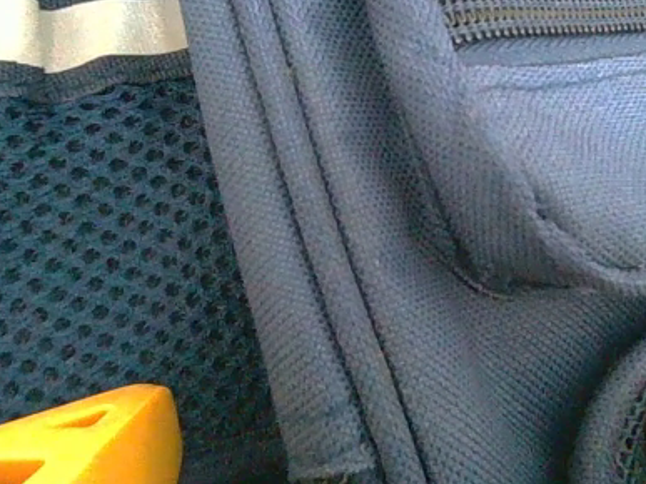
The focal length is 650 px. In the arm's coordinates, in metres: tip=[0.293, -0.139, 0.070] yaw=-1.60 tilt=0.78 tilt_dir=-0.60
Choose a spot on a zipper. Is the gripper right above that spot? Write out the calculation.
Zipper: pixel (478, 15)
Going straight down, the gripper lands at: (404, 406)
Gap right in the picture ≈ 0.007 m
Gap up in the picture ≈ 0.058 m
Picture right, in the arm's axes = (cos(yaw), sin(yaw)) = (cos(-1.60), sin(-1.60)) = (-0.029, -1.000)
Picture up, in the arm's axes = (-sin(yaw), cos(yaw)) = (1.000, -0.029)
Move = gap right * picture right + gap up * picture up = 0.007 * (-0.029, -1.000) + 0.058 * (1.000, -0.029) = (0.058, -0.009) m
Goal = tip + move = (0.293, -0.139) + (0.058, -0.009) = (0.351, -0.148) m
Distance to move = sqrt(0.058^2 + (-0.009)^2) = 0.059 m
Lined up (within 0.02 m)? 0.059 >= 0.02, so no
